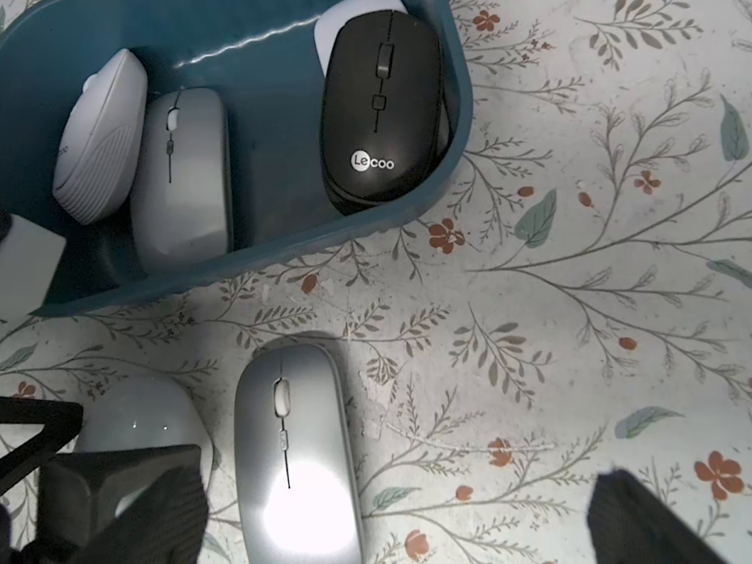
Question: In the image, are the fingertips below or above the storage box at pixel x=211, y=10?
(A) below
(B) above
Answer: A

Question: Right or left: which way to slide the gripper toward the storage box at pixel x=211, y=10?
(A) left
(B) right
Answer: A

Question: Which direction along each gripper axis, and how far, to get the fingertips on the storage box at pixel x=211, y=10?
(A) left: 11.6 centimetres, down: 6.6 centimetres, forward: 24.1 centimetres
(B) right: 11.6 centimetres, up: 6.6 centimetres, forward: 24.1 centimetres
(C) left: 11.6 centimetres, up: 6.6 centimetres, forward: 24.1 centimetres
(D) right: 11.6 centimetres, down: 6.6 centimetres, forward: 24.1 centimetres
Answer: C

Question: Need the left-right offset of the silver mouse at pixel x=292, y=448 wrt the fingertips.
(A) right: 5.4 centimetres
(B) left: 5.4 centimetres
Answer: B

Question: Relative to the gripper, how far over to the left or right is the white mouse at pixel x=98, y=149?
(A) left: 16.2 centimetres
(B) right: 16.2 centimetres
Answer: A

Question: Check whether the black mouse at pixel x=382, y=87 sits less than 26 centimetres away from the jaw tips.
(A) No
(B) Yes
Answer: B

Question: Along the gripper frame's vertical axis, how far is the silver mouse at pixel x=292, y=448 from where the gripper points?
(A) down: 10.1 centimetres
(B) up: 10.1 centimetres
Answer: A

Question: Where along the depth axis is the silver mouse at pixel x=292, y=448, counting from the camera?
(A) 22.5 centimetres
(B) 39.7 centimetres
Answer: A

